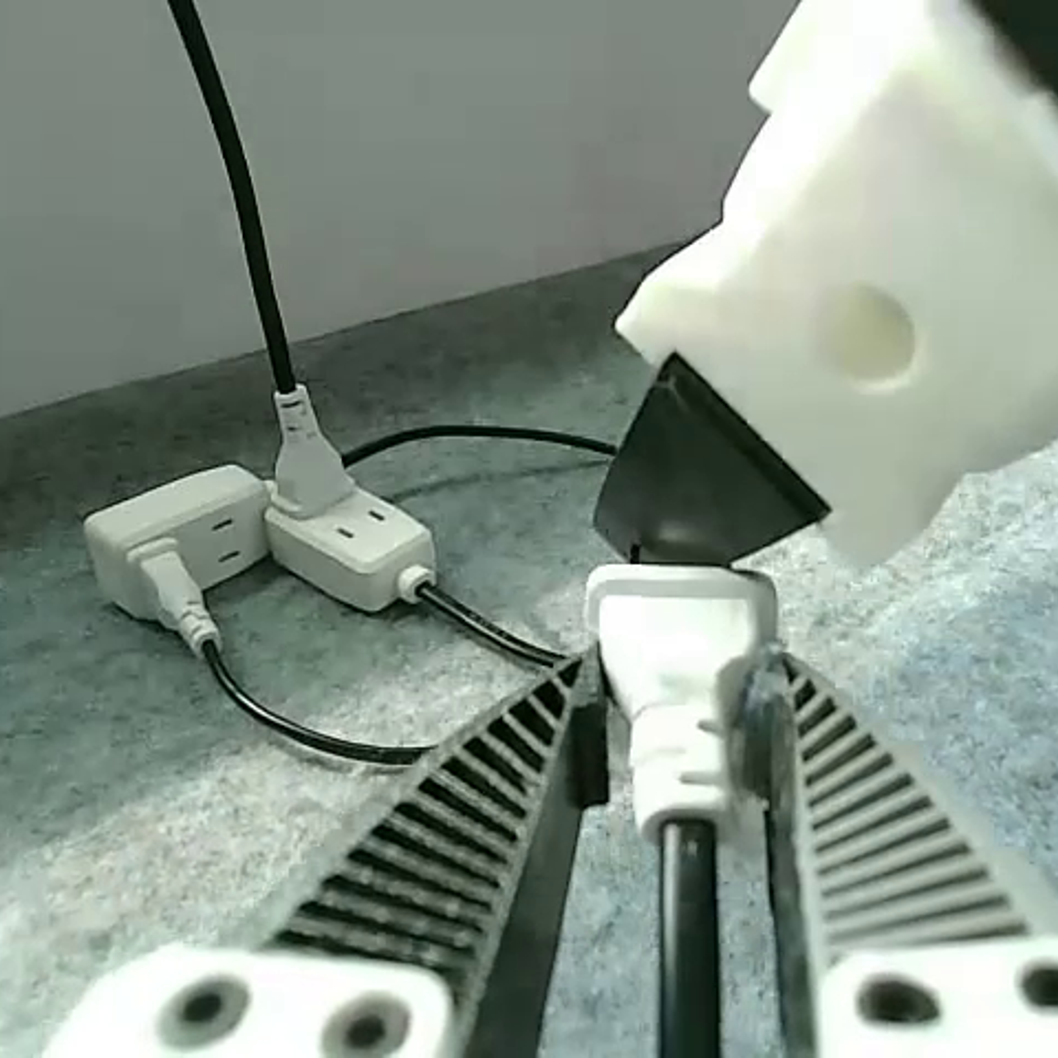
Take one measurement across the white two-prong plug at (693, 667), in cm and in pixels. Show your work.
Physical size ≈ 3.2 cm
Opposite edges: (673, 567), (724, 813)
Size in the image = √((724 - 673)² + (813 - 567)²) = 251 px
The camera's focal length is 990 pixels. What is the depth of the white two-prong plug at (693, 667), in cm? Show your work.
Depth = focal length · physical size / size in the image = 990 · 3.2 / 251 = 12.6 cm
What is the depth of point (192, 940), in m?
0.207
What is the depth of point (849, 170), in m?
0.088
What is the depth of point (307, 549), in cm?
29.7
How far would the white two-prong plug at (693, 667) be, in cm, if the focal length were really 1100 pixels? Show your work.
Depth = focal length · physical size / size in the image = 1100 · 3.2 / 251 = 14.0 cm
